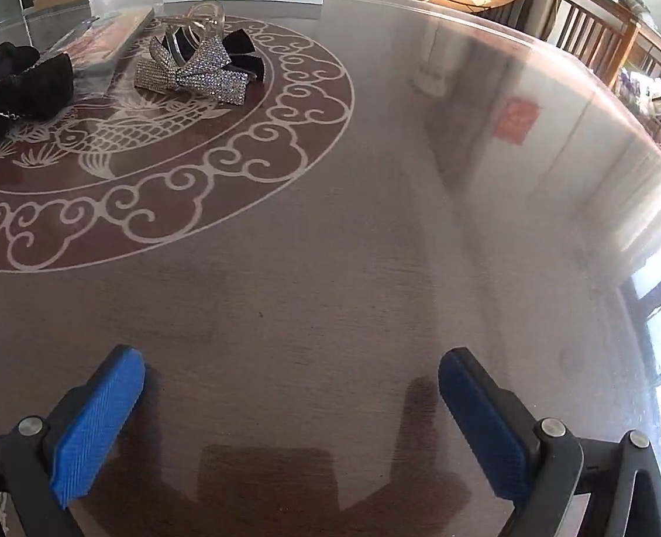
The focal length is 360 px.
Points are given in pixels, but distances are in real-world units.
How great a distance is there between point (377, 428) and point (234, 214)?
0.10 m

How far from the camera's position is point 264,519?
90mm

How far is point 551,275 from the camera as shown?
0.529 feet

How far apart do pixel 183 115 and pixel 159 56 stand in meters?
0.05

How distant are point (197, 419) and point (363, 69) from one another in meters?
0.26

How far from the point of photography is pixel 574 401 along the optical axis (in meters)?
0.12

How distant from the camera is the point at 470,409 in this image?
0.305 ft

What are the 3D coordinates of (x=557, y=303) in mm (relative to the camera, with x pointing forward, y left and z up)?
(152, -113, -19)

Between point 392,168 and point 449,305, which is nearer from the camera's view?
point 449,305

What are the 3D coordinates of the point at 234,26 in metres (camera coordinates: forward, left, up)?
(0.279, 0.086, 0.231)

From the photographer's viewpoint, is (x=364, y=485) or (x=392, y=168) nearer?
(x=364, y=485)

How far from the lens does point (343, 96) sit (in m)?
0.22

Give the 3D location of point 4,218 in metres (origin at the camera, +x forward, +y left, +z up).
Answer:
(0.128, 0.168, 0.023)

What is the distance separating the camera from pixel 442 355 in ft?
0.43

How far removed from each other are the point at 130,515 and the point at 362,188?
16.7 cm

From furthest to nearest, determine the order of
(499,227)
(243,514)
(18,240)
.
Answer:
(499,227)
(18,240)
(243,514)

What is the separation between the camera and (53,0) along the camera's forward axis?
1.56m

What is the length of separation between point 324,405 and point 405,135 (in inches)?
6.32

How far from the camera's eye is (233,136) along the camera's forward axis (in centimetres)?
18.1

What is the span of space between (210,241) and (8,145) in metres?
0.18

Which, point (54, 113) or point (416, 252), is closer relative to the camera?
point (416, 252)

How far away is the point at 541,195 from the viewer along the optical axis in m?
0.20

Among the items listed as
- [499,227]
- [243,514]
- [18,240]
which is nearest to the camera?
[243,514]
